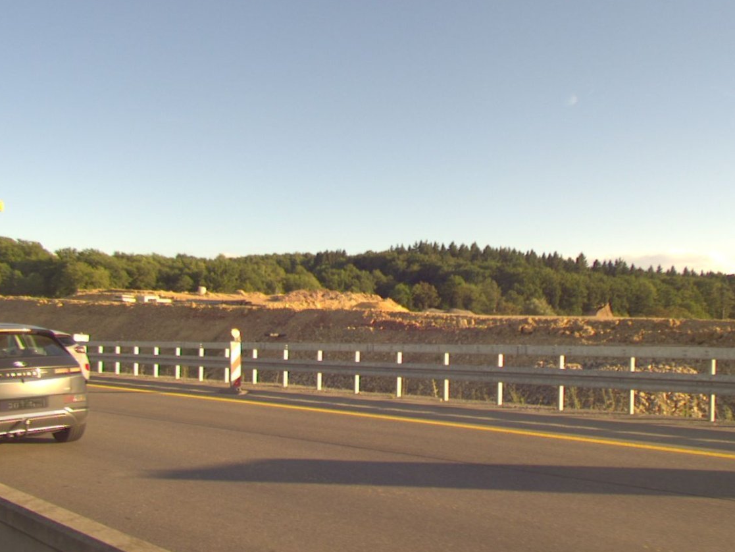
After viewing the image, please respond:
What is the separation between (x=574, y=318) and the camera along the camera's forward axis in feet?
78.2

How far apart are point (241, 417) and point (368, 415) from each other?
2144 mm

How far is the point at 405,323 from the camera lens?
2555 cm

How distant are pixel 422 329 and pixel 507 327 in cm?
378

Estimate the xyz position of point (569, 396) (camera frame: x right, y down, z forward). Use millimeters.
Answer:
(4672, 2703, 14926)

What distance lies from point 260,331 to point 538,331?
13.8m

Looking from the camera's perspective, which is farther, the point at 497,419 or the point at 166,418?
the point at 166,418

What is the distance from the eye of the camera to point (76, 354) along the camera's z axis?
309 inches

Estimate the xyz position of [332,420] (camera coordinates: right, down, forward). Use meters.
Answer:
(-0.57, 2.30, 10.64)

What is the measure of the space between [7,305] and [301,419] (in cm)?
5455

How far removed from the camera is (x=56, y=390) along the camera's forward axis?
23.4 ft

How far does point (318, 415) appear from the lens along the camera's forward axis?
11.4 meters

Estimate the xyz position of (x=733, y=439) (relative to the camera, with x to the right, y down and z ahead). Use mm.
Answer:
(4737, 2053, 8276)

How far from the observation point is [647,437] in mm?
8534

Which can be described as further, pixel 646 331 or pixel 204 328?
pixel 204 328

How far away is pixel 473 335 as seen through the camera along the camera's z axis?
2212 cm

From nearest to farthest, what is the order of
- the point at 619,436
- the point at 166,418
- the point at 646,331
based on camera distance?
1. the point at 619,436
2. the point at 166,418
3. the point at 646,331

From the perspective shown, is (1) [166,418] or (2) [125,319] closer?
(1) [166,418]

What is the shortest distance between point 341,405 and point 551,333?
9749 mm

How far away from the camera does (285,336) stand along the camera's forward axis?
27944mm

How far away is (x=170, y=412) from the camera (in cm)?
1218

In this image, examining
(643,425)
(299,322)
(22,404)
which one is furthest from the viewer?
(299,322)

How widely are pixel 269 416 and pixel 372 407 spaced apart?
7.36 feet
